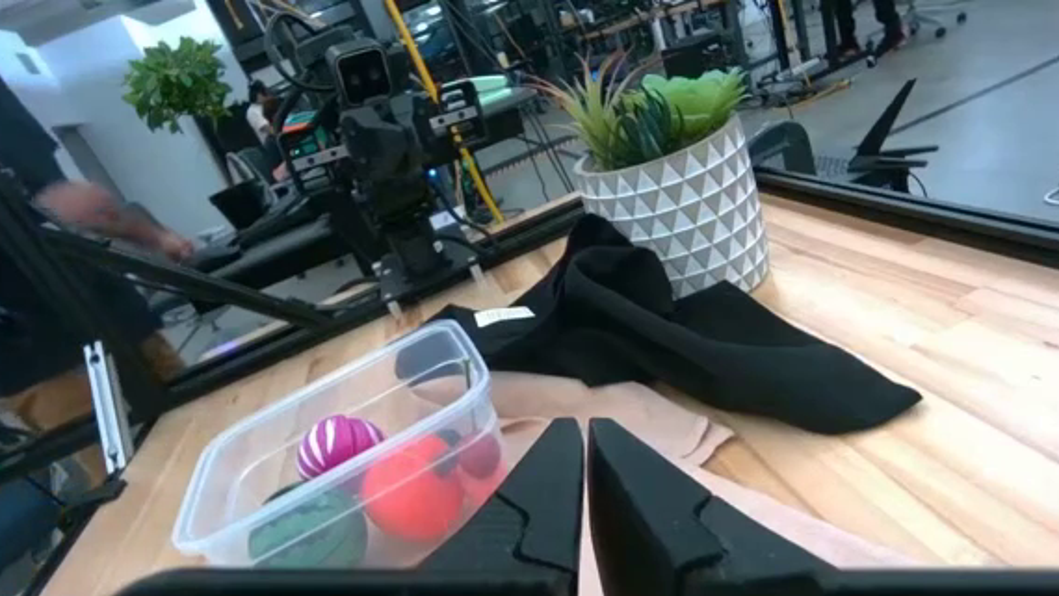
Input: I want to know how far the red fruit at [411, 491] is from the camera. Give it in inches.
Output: 12.4 in.
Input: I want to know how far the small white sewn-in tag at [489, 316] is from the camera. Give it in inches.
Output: 17.6 in.
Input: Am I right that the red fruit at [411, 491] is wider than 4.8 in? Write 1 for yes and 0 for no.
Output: 0
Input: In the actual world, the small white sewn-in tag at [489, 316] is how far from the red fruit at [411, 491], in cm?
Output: 16.5 cm.
